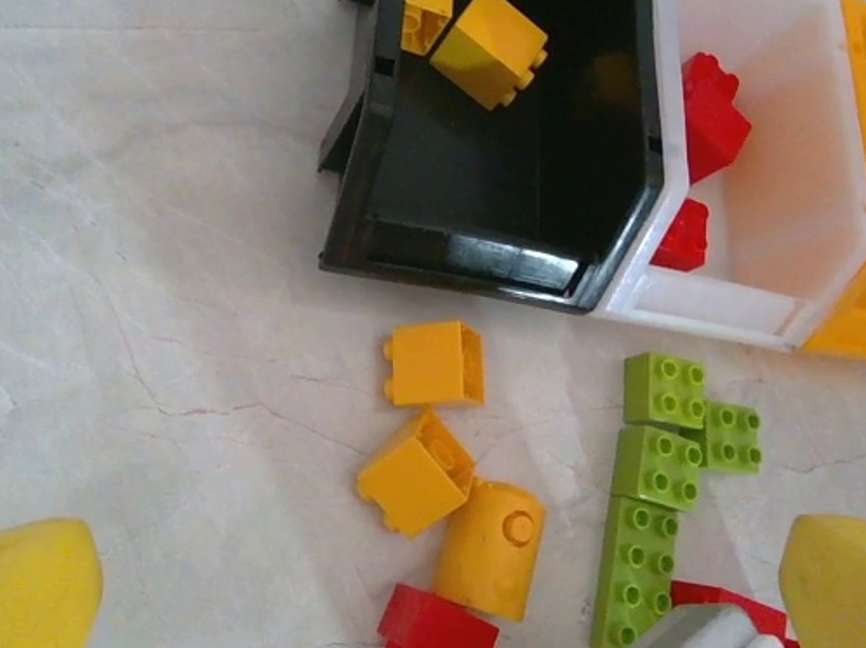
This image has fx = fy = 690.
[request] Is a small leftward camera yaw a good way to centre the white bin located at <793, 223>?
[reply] no
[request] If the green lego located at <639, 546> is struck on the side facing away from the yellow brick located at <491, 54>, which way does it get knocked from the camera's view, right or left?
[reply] left
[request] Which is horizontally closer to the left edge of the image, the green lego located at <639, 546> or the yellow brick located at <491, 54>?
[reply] the yellow brick
